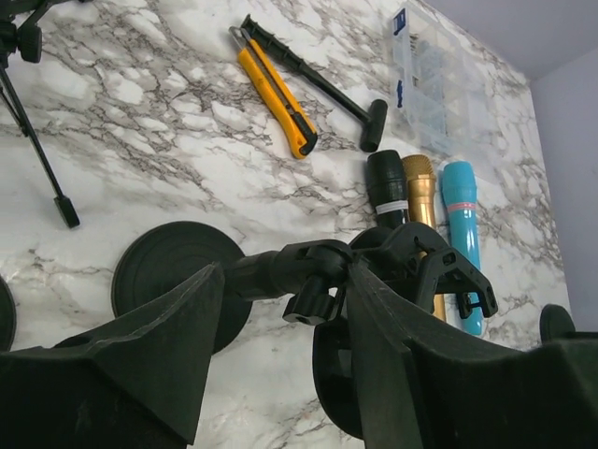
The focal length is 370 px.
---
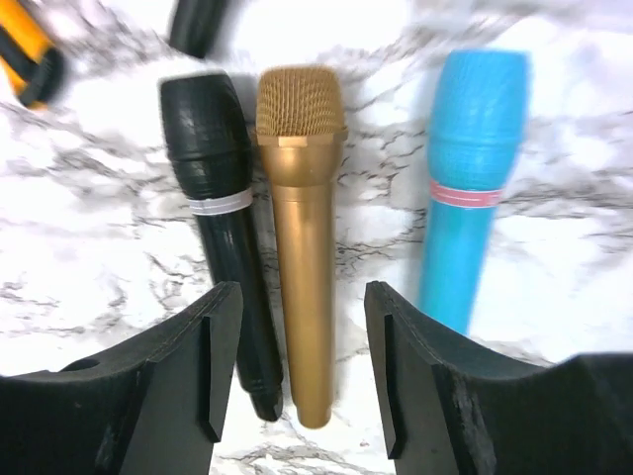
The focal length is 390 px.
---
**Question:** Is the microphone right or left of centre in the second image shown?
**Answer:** Left.

